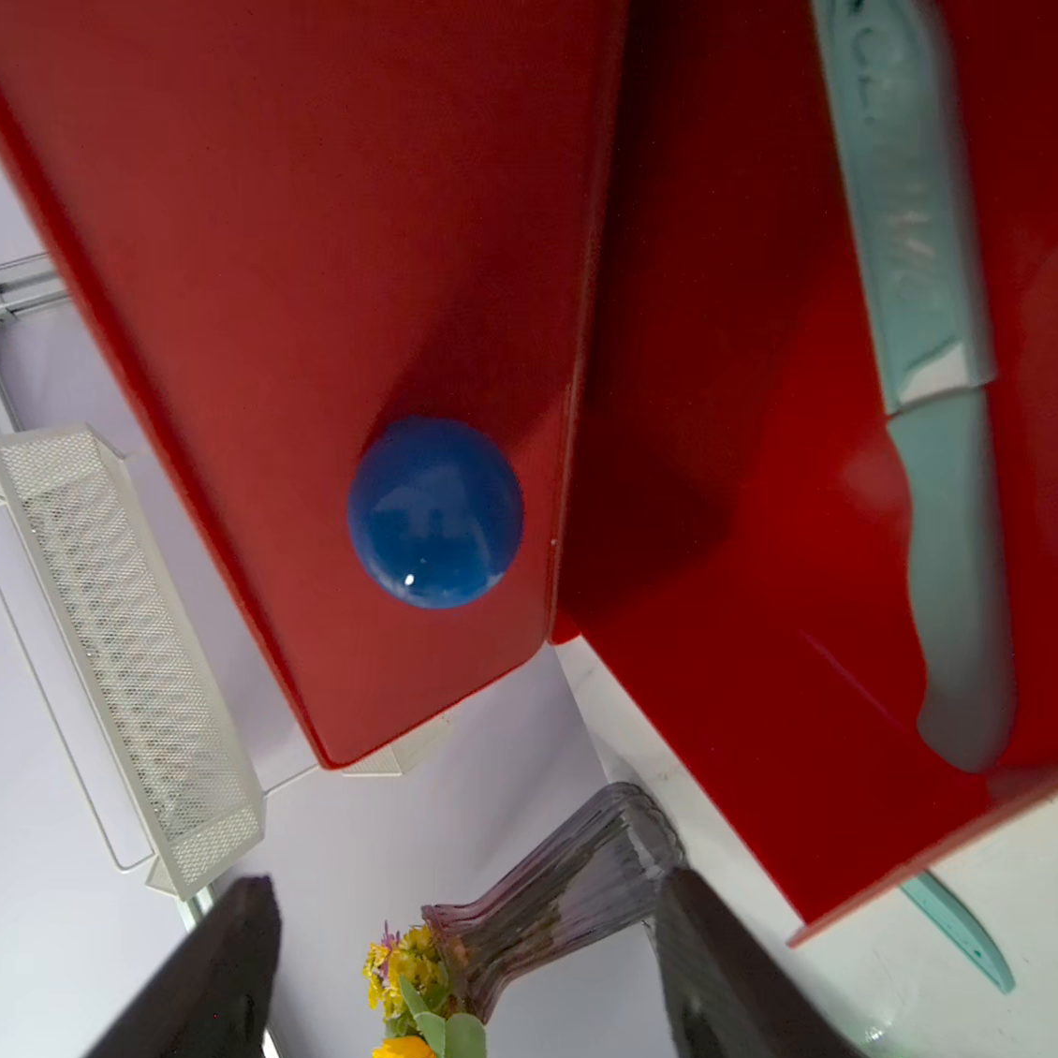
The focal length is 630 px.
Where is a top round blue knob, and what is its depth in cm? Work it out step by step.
Pixel: (433, 493)
Edge pixels: (394, 595), (476, 432)
Size in pixels = sqrt((476 - 394)**2 + (595 - 432)**2) = 182 px
True size ~ 3.0 cm
Depth = focal length * true size / size in pixels = 630 * 3.0 / 182 = 10.4 cm
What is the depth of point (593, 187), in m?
0.100
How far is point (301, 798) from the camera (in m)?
0.607
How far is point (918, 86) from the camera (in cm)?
9.7
